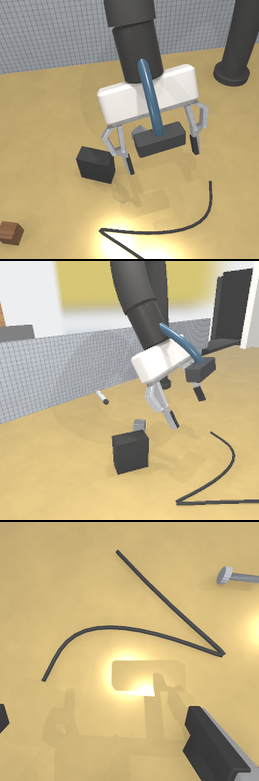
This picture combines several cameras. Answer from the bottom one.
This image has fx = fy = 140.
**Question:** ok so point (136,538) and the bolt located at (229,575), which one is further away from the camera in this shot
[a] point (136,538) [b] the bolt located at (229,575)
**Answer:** [a]

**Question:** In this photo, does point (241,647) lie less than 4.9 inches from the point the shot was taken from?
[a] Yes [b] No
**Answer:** [b]

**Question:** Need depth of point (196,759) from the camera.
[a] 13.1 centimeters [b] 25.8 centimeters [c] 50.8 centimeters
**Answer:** [a]

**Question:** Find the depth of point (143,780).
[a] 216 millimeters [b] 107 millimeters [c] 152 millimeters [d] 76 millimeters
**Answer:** [c]

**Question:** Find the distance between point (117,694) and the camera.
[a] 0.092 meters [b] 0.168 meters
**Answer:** [b]

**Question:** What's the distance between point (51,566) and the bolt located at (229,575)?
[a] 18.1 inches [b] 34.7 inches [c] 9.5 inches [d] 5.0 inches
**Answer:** [c]

